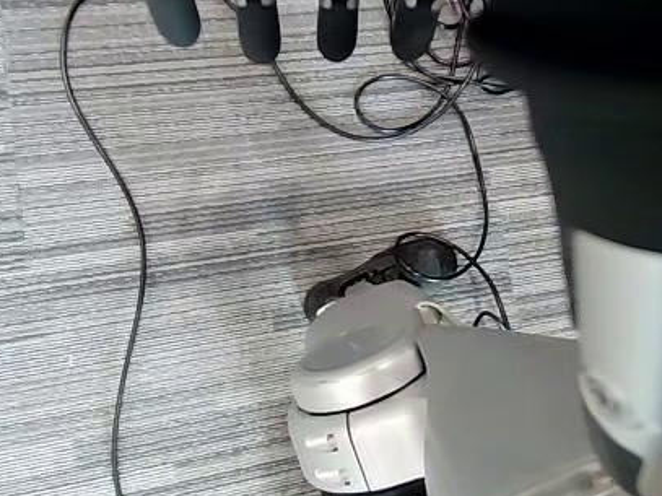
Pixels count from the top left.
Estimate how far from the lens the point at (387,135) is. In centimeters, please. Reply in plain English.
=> In this image, the depth of the point at (387,135) is roughly 69.1 centimetres.
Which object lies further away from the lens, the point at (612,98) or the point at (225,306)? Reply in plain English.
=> Of the point at (612,98) and the point at (225,306), the more remote from the camera is the point at (225,306).
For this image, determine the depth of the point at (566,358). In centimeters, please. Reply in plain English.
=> The point at (566,358) appears at a camera distance of 24.2 centimetres.
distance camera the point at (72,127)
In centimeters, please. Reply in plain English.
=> The point at (72,127) sits 62.4 centimetres from the camera.
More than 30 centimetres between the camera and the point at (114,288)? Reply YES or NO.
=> YES
